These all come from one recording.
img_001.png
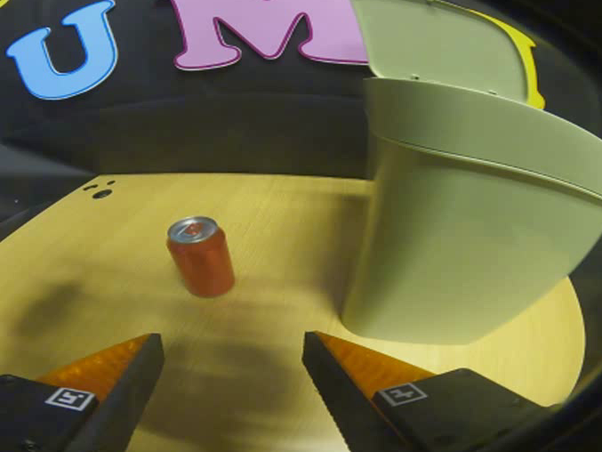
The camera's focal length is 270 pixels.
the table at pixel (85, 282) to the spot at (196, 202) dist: 27.9 cm
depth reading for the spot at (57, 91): 34.4 cm
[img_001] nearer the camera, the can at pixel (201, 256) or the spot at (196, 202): the can at pixel (201, 256)
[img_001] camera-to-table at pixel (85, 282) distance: 28.8 cm
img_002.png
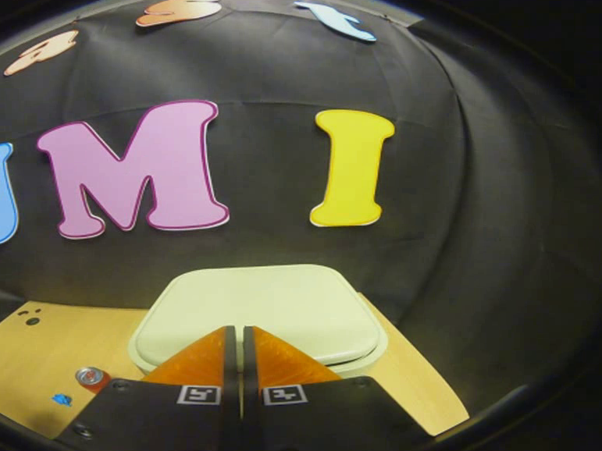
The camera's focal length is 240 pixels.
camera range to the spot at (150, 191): 34.8 cm
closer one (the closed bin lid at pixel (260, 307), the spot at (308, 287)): the closed bin lid at pixel (260, 307)
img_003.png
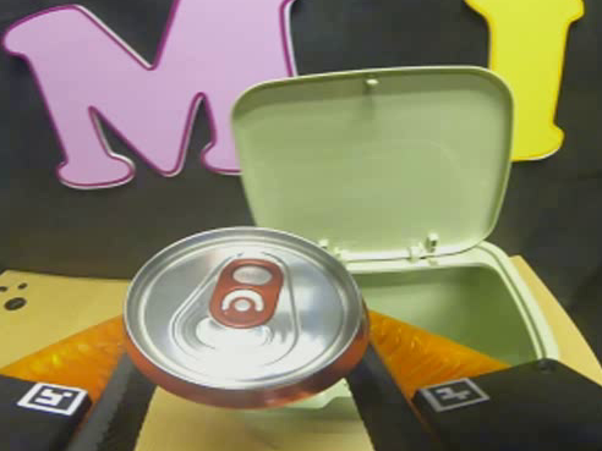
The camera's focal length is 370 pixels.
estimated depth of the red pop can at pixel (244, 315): 10.9 cm
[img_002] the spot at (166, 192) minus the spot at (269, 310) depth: 17.4 cm
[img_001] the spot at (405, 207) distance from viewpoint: 16.3 cm
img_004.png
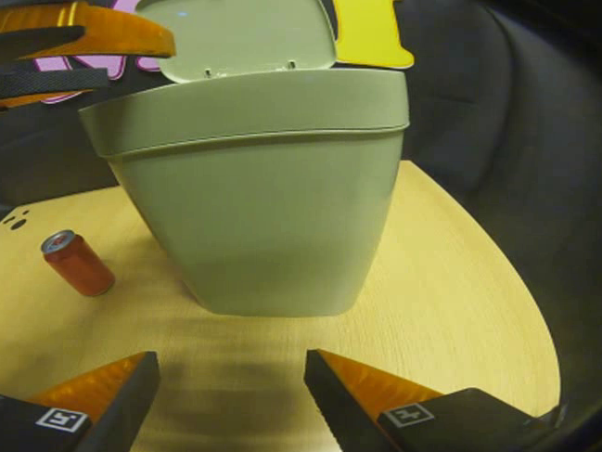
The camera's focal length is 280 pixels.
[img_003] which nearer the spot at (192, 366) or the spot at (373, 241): the spot at (192, 366)
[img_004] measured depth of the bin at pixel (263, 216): 18.9 cm
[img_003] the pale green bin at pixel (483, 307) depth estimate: 29.7 cm
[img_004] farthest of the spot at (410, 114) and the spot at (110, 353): the spot at (410, 114)
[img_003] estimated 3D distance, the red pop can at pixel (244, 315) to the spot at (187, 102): 34.0 cm
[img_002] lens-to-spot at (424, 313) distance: 65.0 cm
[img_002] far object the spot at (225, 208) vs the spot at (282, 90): the spot at (225, 208)
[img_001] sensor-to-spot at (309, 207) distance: 50.4 cm
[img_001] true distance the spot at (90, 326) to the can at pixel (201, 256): 18.5 cm
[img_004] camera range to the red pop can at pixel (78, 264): 26.2 cm
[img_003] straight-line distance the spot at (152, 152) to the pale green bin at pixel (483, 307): 41.7 cm
